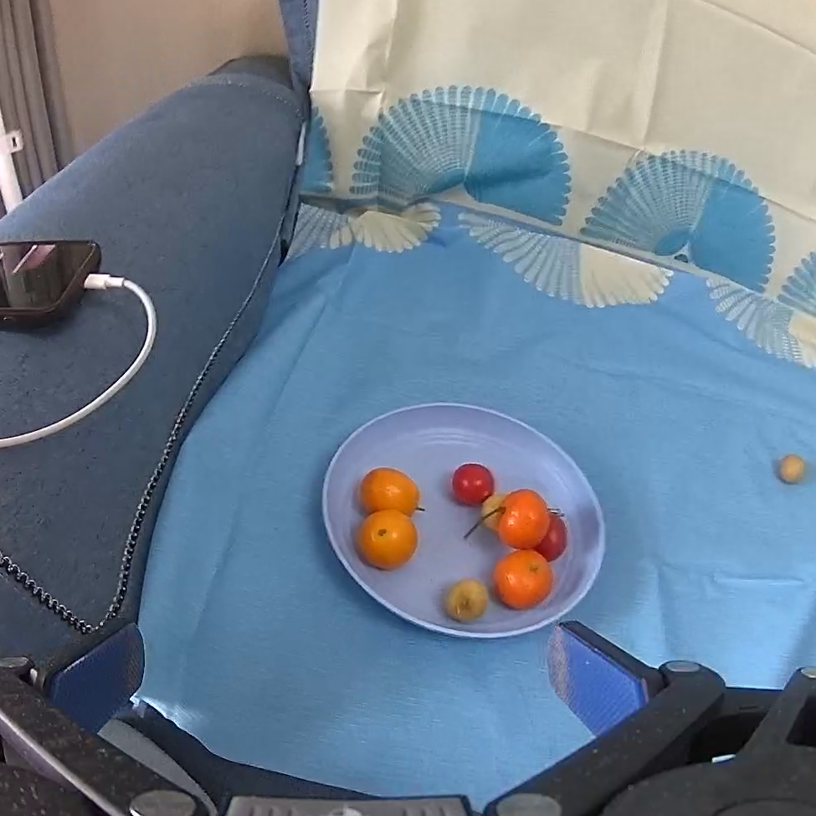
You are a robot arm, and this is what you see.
Input: After a vertical flip (top swapped with bottom), which half of the image would the phone be in, right or left?
Output: Left.
Input: Suppose the phone got nudged directly toward the small yellow fruit at x=467, y=597. Would it move to the left or right in the image?
Output: Right.
Input: If the pale blue plate at x=430, y=439 were used as a stand-in for the size of the orange at x=388, y=537, would that overestimate or underestimate the size of the orange at x=388, y=537?
Output: Overestimate.
